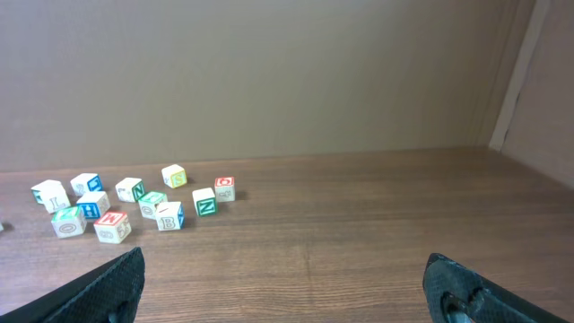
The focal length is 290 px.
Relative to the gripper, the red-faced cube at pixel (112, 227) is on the left.
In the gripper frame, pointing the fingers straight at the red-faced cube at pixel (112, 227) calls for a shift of 0.228 metres left and 0.167 metres down.
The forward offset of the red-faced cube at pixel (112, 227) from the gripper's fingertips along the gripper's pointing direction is 0.236 metres.
